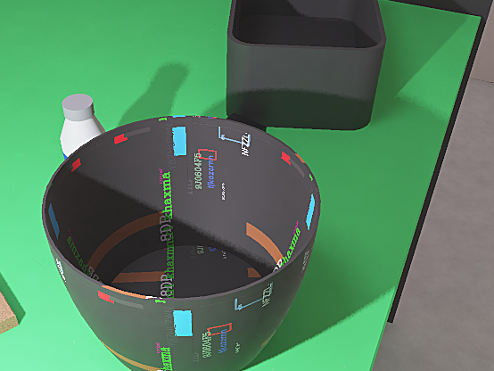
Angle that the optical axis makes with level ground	40 deg
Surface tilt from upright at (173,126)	1 deg
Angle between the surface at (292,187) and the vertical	4 deg
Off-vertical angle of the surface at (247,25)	90 deg
